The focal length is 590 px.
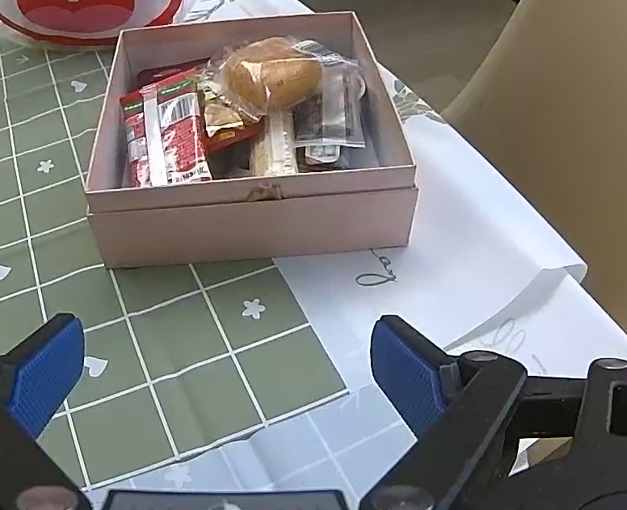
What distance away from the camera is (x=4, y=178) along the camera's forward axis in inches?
17.23

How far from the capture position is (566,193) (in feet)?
2.38

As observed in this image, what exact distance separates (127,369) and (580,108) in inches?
23.75

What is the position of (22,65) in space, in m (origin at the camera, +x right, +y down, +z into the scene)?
(-0.297, -0.191, 0.546)

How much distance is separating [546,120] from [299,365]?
54.6cm

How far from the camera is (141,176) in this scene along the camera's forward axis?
393 mm

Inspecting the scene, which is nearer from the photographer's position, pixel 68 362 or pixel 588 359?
pixel 68 362

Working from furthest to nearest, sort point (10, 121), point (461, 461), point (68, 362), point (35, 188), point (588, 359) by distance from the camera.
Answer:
point (10, 121), point (35, 188), point (588, 359), point (68, 362), point (461, 461)

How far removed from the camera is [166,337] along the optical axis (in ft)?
1.15

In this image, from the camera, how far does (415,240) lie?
40.1cm

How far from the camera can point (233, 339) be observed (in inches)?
13.82

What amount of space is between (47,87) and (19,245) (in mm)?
200

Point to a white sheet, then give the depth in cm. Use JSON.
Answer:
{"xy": [459, 234], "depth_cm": 39.7}

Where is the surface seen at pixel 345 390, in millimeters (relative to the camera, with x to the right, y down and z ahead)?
(19, 76, 332)

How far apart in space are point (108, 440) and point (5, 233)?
0.614ft

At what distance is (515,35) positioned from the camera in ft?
2.42

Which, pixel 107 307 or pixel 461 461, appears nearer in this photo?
pixel 461 461

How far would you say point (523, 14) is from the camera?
2.358 feet
